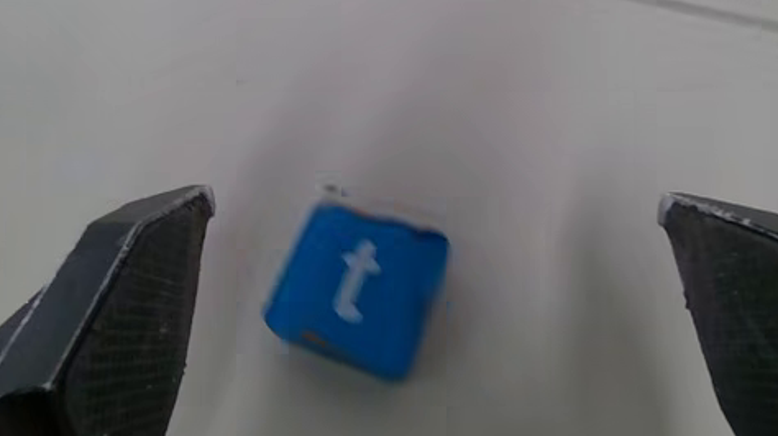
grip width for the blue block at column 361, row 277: 2.8 centimeters
